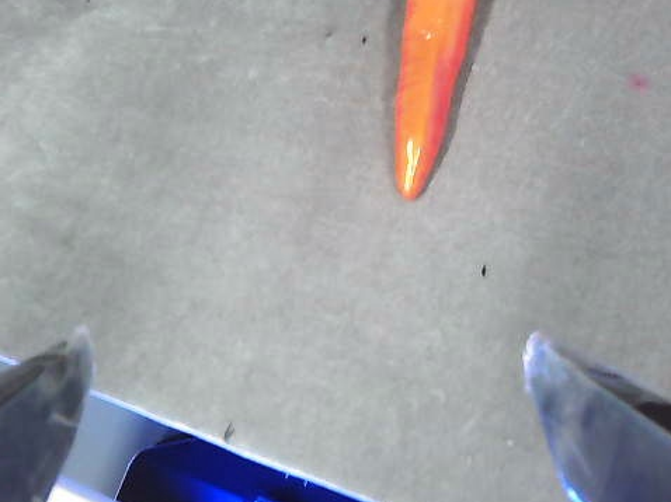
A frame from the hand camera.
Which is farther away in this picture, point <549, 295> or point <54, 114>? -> point <54, 114>
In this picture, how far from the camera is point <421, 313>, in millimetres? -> 341
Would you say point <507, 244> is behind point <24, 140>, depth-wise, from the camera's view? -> no
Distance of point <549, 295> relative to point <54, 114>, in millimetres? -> 340
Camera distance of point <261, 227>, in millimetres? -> 374
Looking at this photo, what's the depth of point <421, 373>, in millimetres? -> 333
